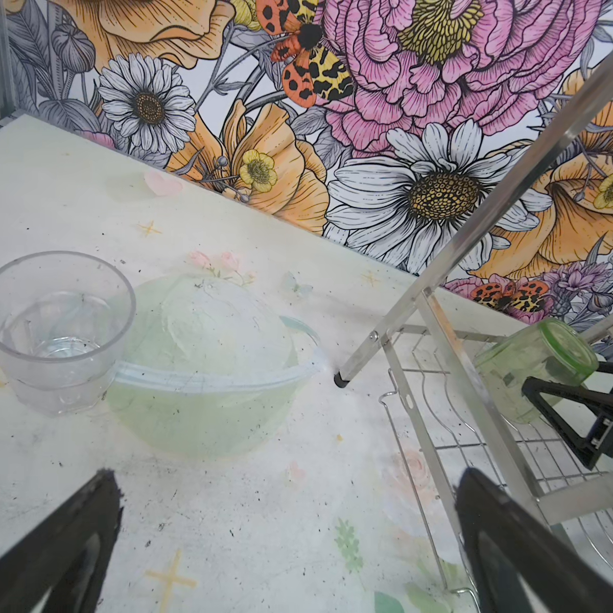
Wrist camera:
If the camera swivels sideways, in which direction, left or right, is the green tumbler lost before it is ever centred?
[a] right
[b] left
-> b
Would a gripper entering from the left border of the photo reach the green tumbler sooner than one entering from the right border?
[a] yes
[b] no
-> b
